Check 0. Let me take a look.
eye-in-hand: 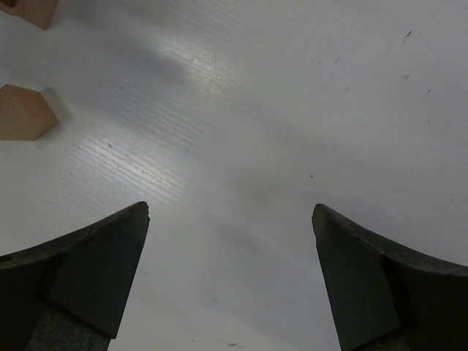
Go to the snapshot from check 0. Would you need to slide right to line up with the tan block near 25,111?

nope

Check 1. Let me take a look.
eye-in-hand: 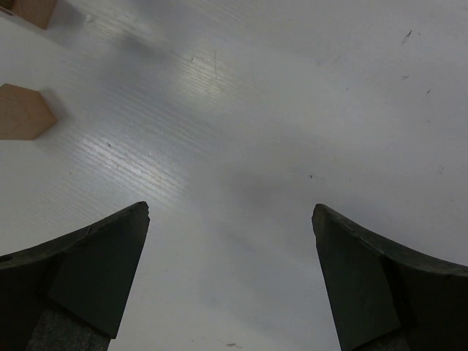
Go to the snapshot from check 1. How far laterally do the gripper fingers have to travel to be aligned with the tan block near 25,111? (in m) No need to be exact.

left: 0.15 metres

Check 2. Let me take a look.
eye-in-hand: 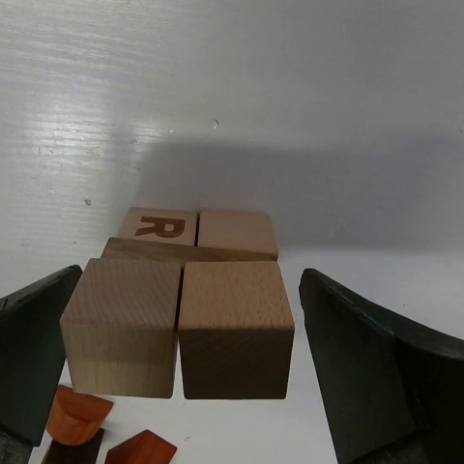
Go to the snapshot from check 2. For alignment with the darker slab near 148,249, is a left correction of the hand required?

yep

